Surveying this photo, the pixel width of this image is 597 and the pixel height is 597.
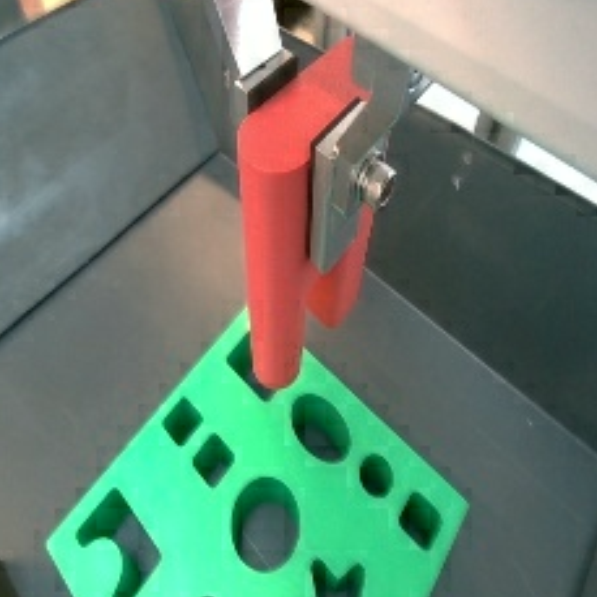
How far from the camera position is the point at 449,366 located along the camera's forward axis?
1.426 ft

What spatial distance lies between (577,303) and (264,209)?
0.344 m

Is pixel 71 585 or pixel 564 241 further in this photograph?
pixel 564 241

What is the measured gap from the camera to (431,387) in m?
0.423

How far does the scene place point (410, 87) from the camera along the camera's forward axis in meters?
0.098

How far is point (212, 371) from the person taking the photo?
1.207ft

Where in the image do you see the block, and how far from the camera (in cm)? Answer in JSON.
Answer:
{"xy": [264, 514], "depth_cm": 35.3}

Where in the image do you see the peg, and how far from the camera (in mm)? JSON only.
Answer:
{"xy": [285, 241], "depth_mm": 128}

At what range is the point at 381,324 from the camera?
0.457 meters

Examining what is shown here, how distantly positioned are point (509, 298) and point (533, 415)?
0.308ft

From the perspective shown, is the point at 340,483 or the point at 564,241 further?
the point at 564,241

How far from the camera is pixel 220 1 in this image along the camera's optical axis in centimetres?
11.1

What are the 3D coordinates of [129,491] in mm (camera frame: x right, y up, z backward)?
(-135, -116, -316)

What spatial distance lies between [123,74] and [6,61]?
124mm

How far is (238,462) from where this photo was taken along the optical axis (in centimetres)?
33.0

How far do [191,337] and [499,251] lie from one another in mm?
316

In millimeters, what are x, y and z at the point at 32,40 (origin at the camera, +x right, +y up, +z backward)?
(-289, 211, -424)

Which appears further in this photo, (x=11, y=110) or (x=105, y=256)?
(x=105, y=256)

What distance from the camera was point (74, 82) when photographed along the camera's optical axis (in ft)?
1.496
